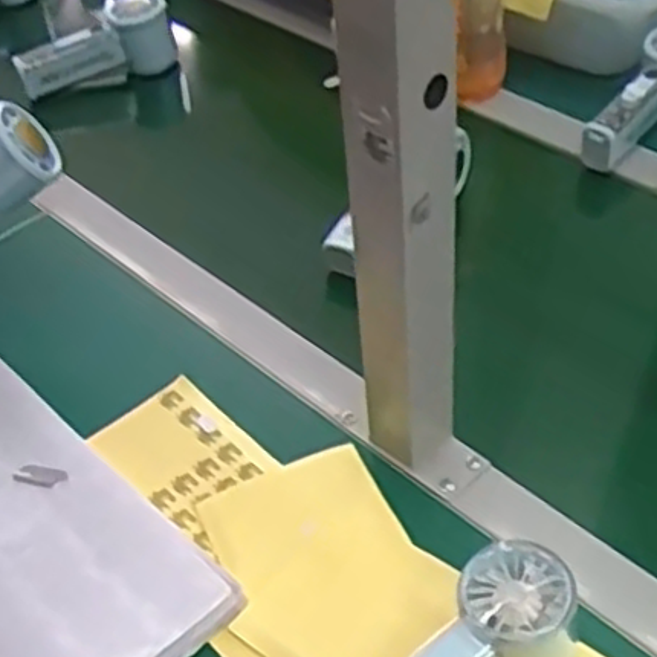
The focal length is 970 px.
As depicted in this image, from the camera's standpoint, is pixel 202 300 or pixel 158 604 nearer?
pixel 158 604

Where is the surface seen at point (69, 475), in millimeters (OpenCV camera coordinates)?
(-154, 89, 577)

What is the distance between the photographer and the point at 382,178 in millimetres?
455

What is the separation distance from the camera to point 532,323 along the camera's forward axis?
147.8cm

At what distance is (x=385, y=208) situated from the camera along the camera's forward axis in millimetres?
470

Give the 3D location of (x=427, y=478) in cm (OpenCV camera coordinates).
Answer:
(6.0, 9.3, 58.6)

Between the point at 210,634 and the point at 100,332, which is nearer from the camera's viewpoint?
the point at 210,634

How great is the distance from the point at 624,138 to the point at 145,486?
48.2cm

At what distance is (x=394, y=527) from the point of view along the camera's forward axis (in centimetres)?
54.7

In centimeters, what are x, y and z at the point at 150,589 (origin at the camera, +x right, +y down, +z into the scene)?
(-9.8, 14.4, 52.7)

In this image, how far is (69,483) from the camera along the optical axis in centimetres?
57.6

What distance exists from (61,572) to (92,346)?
1.409 ft

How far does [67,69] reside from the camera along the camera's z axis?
1001 millimetres

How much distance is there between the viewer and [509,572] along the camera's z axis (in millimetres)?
462

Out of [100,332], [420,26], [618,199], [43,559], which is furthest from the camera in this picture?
[100,332]

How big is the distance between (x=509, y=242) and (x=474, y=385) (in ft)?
0.88

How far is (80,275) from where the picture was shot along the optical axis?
0.89 metres

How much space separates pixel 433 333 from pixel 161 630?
0.22m

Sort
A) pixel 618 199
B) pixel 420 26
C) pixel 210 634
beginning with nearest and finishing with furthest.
1. pixel 420 26
2. pixel 210 634
3. pixel 618 199

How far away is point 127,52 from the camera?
1018 mm

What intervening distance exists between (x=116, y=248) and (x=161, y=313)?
0.10 meters

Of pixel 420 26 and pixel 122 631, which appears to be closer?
pixel 420 26

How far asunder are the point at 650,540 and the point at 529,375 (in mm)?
522
